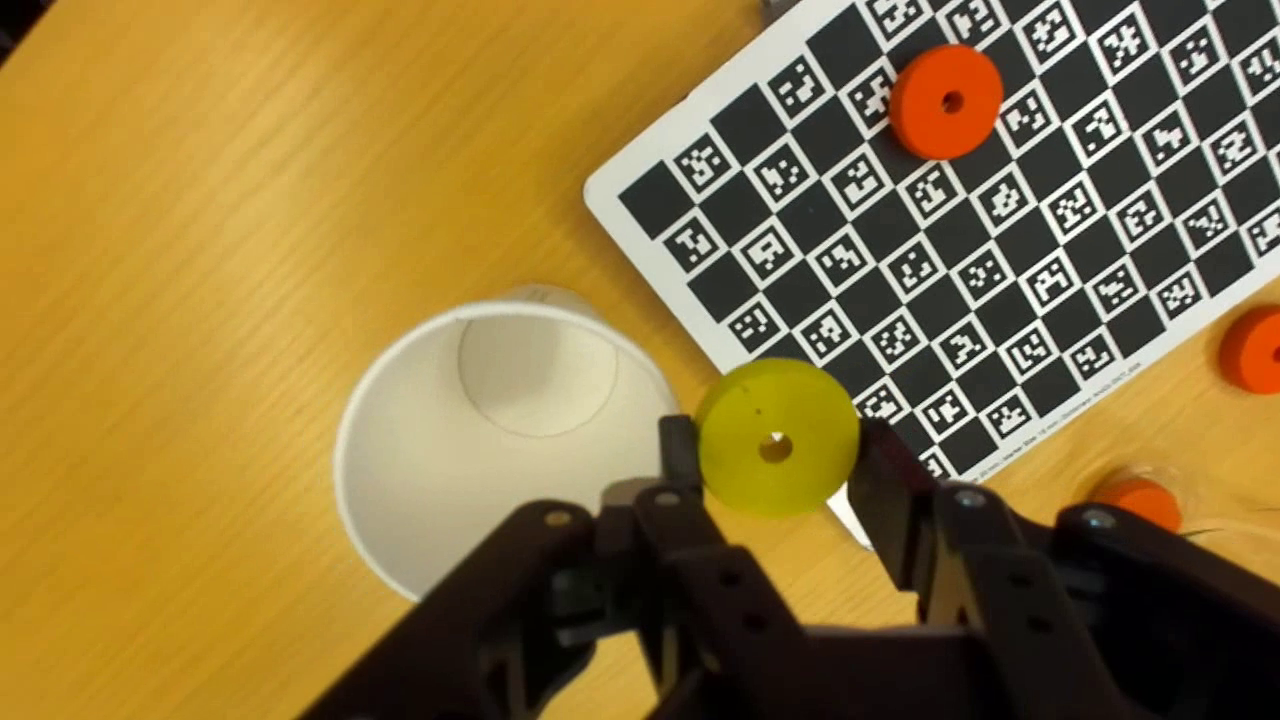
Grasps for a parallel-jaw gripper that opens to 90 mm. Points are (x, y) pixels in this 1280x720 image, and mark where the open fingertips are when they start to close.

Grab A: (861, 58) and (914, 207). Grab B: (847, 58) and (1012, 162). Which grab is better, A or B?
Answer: B

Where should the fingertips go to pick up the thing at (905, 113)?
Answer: [[925, 190], [951, 10]]

